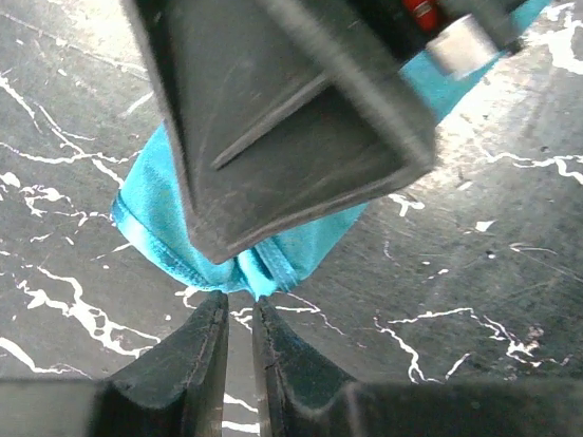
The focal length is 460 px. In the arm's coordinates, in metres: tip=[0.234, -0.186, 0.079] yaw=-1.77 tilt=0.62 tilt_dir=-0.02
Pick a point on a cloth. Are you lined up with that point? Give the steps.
Cloth: pixel (280, 262)
Where the gripper would land if it went straight down: (258, 247)
Gap right in the picture ≈ 0.012 m
Gap up in the picture ≈ 0.002 m
Picture right, in the arm's axes = (cos(yaw), sin(yaw)) = (cos(-1.77), sin(-1.77)) = (-0.198, -0.980)
Picture up, in the arm's axes = (-sin(yaw), cos(yaw)) = (0.980, -0.198)
Move = gap right × picture right + gap up × picture up = 0.012 × (-0.198, -0.980) + 0.002 × (0.980, -0.198) = (0.000, -0.012) m
New position = tip + move = (0.234, -0.186) + (0.000, -0.012) = (0.234, -0.198) m
Length of the move = √(0.000² + (-0.012)²) = 0.012 m
Lined up (within 0.02 m)? 0.012 < 0.02, so yes
